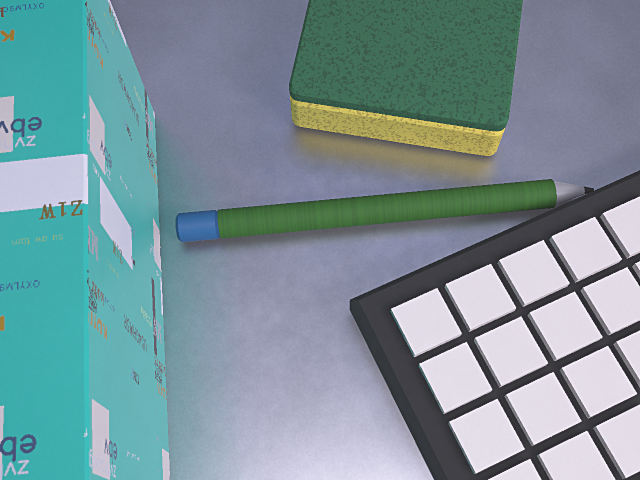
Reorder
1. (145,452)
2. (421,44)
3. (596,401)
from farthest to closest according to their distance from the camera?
(421,44)
(596,401)
(145,452)

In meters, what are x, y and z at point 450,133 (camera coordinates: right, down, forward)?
(0.045, -0.036, 0.278)

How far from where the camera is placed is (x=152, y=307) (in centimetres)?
25.2

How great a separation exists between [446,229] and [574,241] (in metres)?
0.04

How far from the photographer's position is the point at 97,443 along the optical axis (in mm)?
173

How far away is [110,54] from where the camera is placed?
231 millimetres

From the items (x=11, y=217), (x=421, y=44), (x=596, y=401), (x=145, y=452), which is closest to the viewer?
(x=11, y=217)

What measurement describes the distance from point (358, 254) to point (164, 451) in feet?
0.29

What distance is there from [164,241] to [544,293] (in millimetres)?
127

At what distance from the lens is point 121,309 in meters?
0.21

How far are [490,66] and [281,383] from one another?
4.98 inches

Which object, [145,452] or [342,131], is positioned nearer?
[145,452]

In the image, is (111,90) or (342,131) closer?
(111,90)

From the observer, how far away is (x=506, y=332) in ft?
0.81

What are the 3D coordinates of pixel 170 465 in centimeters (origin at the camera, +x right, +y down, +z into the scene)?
(-4.6, 7.0, 25.2)

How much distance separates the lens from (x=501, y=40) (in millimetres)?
279

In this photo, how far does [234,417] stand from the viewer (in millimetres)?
257

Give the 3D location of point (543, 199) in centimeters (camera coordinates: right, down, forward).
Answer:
(7.5, -1.4, 27.4)

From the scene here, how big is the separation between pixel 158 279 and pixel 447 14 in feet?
0.44

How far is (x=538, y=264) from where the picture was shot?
0.26 m

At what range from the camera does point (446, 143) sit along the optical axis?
0.934 ft

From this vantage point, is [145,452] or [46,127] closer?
[46,127]
